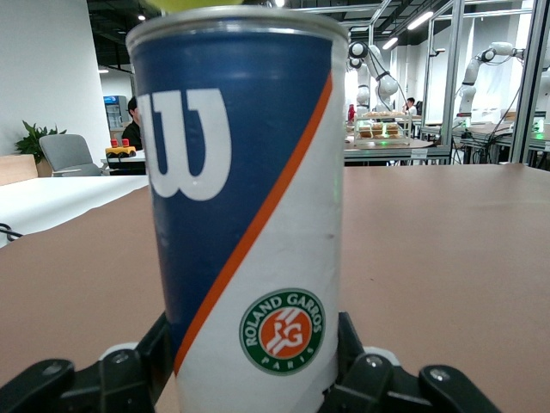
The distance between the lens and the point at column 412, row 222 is 55.2 cm.
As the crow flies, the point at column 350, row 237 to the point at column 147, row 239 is 31.7 cm.
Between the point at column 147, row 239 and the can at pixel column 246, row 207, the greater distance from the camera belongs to the point at column 147, row 239.
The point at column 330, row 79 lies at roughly 9.7 cm from the camera.
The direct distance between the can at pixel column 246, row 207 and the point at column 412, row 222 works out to 51.2 cm.
